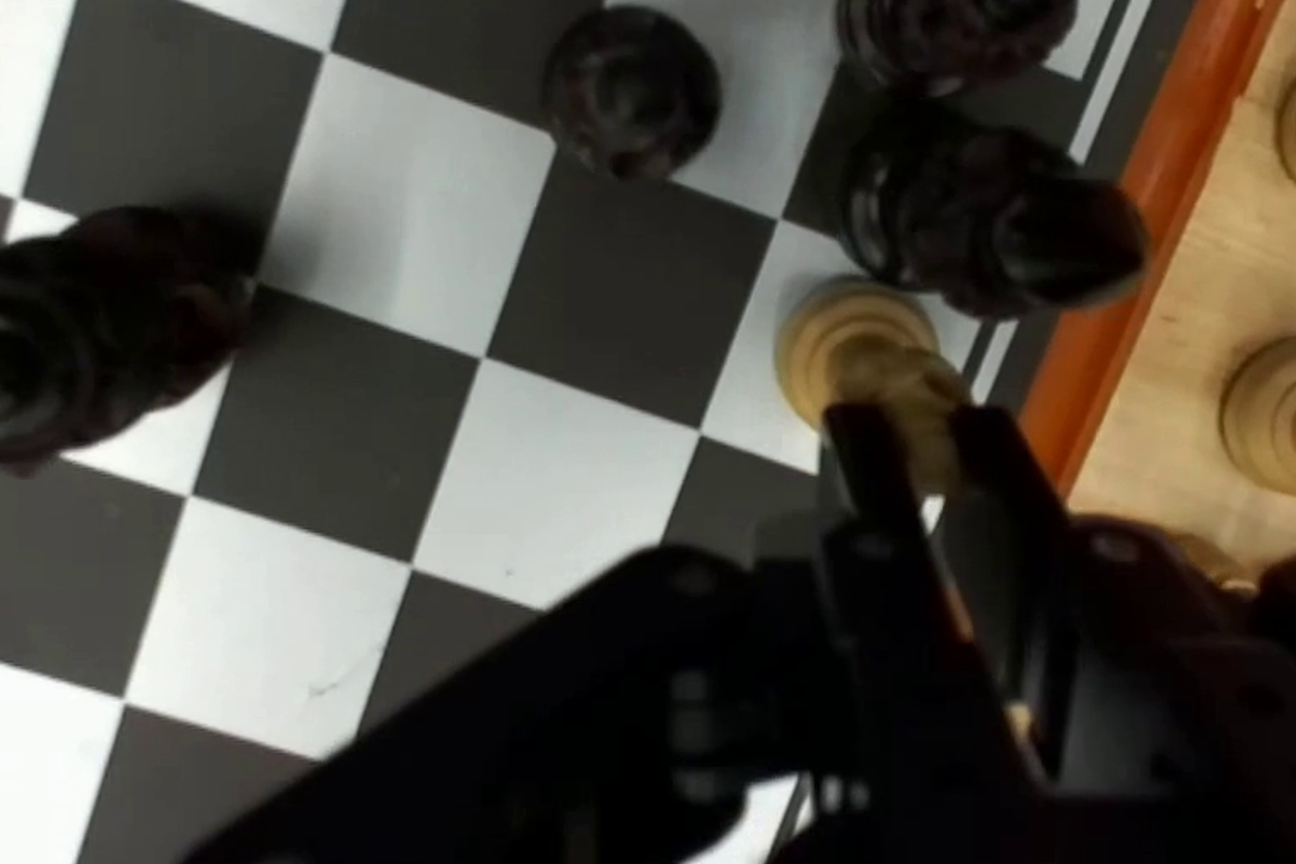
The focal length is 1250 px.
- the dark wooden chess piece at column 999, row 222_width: 2.7 cm
